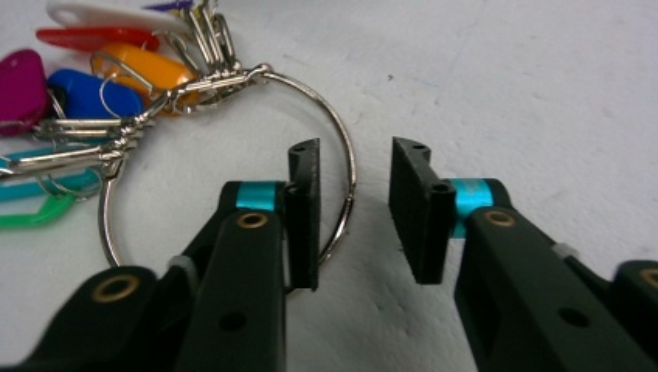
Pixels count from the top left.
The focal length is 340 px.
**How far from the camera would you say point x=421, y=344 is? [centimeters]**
Around 9.0 cm

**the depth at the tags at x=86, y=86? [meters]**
Around 0.126 m

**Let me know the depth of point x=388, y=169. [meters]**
Around 0.115 m

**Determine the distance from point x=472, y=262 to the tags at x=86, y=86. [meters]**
Around 0.143 m

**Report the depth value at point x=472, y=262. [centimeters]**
Around 6.5 cm

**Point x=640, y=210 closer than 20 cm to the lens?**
Yes

